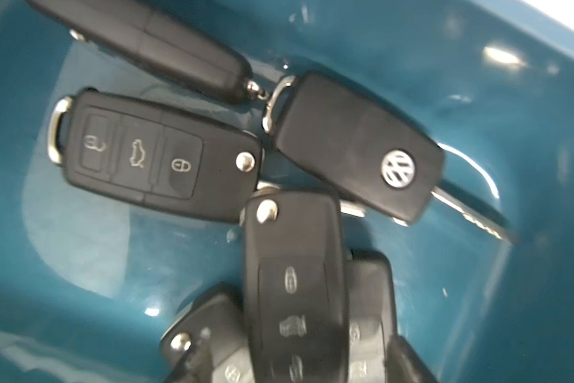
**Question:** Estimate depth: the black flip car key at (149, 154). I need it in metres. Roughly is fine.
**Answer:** 0.10

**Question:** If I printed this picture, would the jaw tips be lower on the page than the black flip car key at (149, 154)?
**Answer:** yes

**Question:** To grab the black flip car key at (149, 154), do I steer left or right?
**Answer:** left

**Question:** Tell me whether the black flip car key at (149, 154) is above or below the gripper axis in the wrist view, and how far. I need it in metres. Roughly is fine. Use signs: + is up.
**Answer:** 0.05

